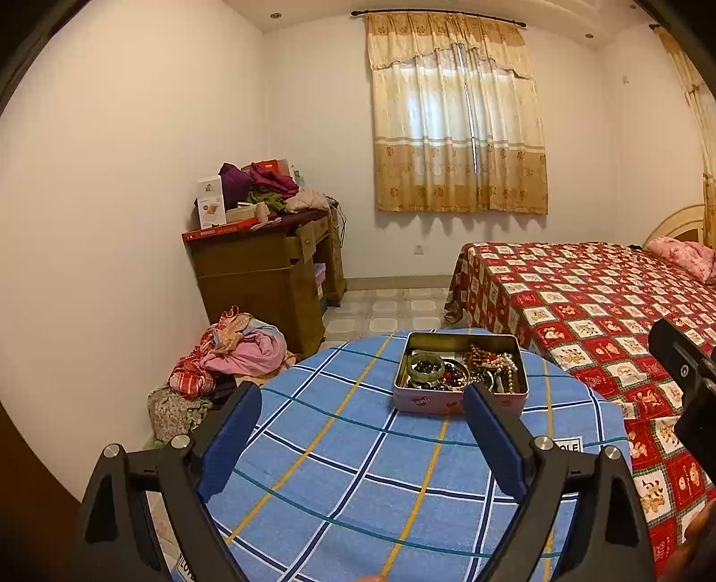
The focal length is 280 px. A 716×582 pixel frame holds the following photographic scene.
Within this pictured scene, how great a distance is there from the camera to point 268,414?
38.5 centimetres

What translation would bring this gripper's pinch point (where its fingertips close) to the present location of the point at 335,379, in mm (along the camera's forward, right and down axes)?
(332, -43, 87)

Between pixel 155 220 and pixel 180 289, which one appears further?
pixel 180 289

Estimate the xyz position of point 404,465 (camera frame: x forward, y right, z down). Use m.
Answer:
(0.300, 0.054, 0.194)

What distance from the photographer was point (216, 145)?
132.8cm

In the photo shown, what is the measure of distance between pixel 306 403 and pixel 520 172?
2.328 m

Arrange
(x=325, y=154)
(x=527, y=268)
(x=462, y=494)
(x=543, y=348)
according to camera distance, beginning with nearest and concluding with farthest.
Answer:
(x=462, y=494)
(x=543, y=348)
(x=527, y=268)
(x=325, y=154)

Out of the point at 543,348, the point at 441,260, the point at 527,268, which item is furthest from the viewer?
the point at 441,260

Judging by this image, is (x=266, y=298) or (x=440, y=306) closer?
(x=266, y=298)

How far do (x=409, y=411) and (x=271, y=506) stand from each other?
23.5cm

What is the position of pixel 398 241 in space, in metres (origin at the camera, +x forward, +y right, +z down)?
(2.276, 0.318, -0.573)

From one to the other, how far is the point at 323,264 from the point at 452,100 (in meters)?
1.698

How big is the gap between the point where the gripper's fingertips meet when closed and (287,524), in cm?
23.6

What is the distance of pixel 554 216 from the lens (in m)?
1.916

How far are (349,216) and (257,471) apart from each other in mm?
2174

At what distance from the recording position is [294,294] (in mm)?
1295

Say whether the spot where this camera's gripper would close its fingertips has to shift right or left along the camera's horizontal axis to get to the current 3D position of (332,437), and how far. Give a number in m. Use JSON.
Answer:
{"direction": "left", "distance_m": 0.039}

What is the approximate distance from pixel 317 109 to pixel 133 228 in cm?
176.2

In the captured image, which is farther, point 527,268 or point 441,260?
point 441,260

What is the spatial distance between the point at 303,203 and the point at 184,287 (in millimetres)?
839

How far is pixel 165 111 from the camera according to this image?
83.6 cm

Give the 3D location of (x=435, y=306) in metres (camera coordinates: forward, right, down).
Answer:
(2.064, 0.572, -0.018)

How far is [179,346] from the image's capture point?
3.781 feet

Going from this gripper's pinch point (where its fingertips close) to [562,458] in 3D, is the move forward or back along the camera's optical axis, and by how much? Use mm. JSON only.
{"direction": "back", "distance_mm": 75}

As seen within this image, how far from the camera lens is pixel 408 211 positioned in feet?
6.887

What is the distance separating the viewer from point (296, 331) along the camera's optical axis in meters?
1.367

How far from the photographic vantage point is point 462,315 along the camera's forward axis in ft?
5.340
